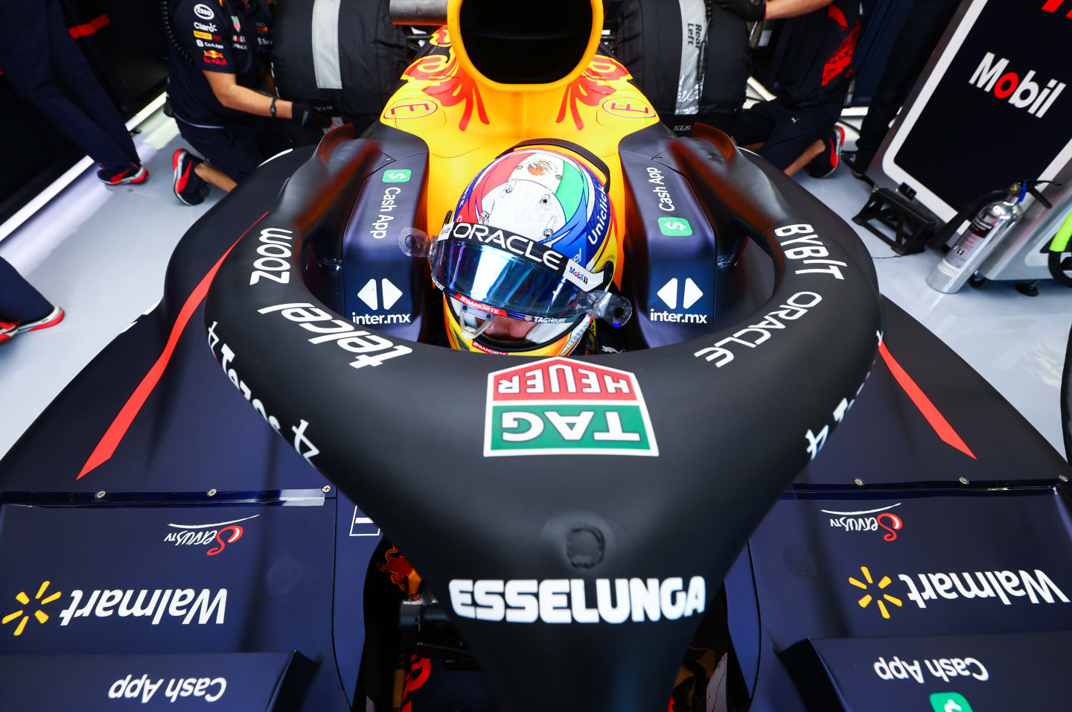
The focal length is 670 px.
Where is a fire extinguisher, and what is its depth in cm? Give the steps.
Pixel: (982, 237)
Edges: (933, 287), (1035, 180)
Size in the image = √((1035 - 933)² + (287 - 180)²) = 148 px
Actual size ≈ 40.6 cm
Depth = focal length · actual size / size in the image = 670 · 40.6 / 148 = 183.8 cm
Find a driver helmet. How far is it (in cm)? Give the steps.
Pixel: (528, 258)
Edges: (499, 354), (557, 148)
Size in the image = √((557 - 499)² + (354 - 148)²) = 214 px
Actual size ≈ 28.5 cm
Depth = focal length · actual size / size in the image = 670 · 28.5 / 214 = 89.2 cm
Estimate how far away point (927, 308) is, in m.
1.940
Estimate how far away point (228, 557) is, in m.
0.849
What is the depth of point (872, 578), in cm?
85.1
